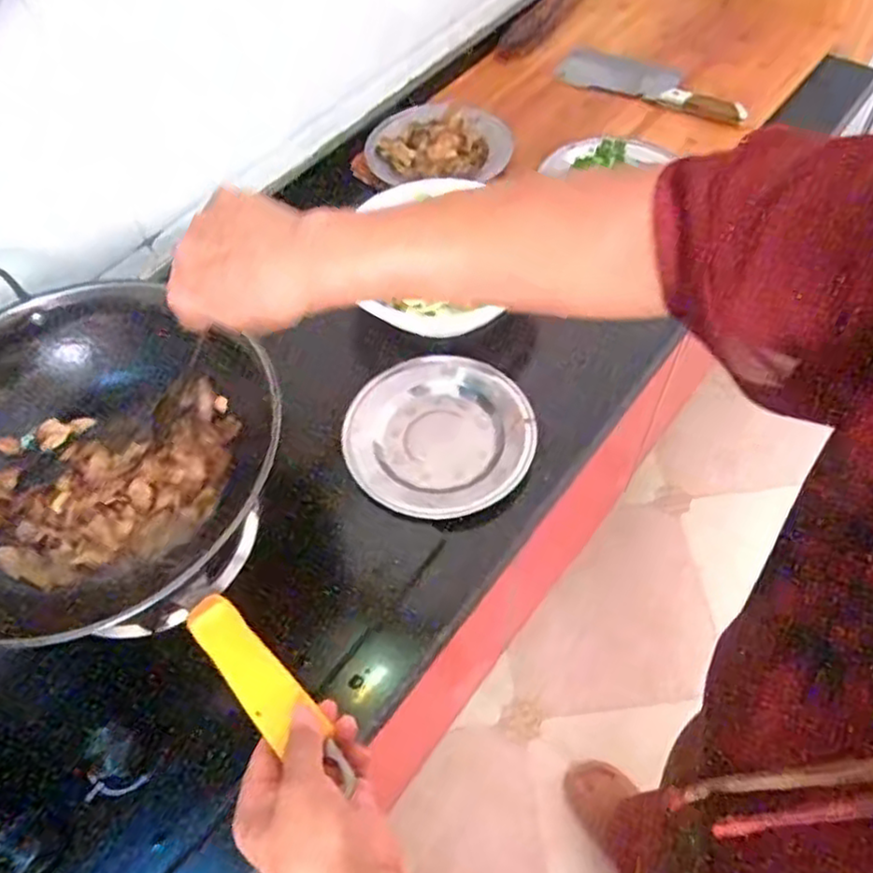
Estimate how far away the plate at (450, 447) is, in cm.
77.4
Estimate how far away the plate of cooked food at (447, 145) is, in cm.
106.2
